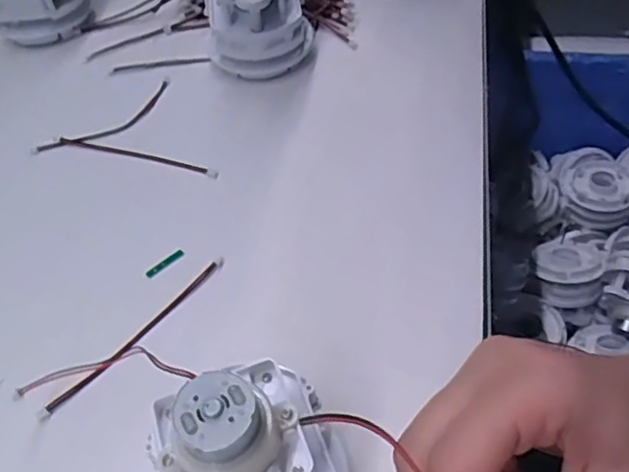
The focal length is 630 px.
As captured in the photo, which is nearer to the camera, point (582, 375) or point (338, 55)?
point (582, 375)

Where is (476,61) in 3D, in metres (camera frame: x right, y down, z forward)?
(0.103, -0.111, 0.400)

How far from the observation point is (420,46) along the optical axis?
1.373 ft

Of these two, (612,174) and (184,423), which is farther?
(612,174)

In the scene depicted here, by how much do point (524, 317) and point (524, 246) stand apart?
5.10 inches

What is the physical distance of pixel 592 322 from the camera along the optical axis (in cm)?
58.1

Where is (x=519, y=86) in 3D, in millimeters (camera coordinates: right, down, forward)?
(229, -167, 701)

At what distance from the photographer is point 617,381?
0.174 metres

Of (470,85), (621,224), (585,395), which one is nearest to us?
(585,395)

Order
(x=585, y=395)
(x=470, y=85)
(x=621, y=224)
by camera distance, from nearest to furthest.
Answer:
(x=585, y=395), (x=470, y=85), (x=621, y=224)

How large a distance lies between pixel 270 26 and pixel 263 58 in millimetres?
20

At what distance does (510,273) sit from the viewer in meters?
0.544

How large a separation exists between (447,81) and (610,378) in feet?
0.876

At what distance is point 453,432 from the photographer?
18.1cm

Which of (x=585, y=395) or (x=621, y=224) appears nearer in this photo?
(x=585, y=395)

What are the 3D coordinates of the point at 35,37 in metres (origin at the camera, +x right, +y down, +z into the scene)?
(-0.199, -0.141, 0.447)

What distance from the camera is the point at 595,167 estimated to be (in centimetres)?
67.5

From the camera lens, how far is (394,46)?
0.423m

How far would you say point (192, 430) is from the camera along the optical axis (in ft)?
0.571

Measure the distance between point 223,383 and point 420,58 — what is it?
29.9cm

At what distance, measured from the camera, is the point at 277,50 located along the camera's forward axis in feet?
1.283

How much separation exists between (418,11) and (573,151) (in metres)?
0.379
